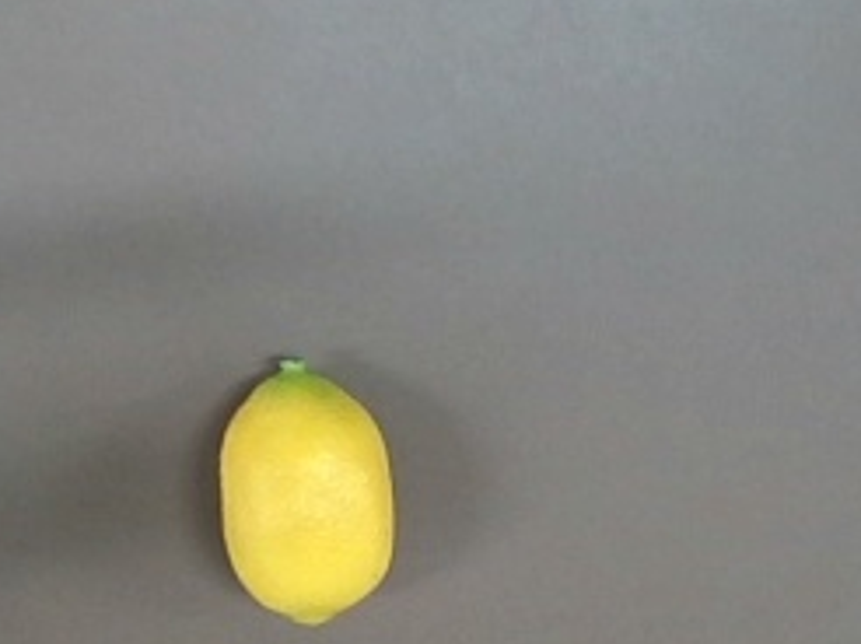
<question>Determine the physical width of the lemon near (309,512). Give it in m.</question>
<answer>0.059 meters.</answer>
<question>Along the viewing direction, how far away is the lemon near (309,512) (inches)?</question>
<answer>18.3 inches.</answer>
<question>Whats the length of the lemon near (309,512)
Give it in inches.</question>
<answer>3.6 inches.</answer>
